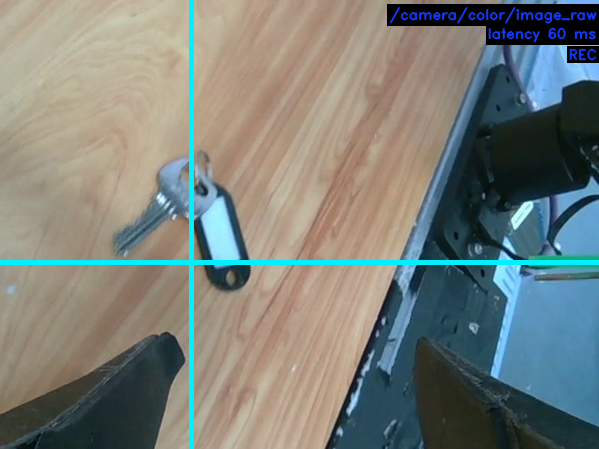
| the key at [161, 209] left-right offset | 2.1 in to the left |
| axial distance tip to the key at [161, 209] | 2.9 in |
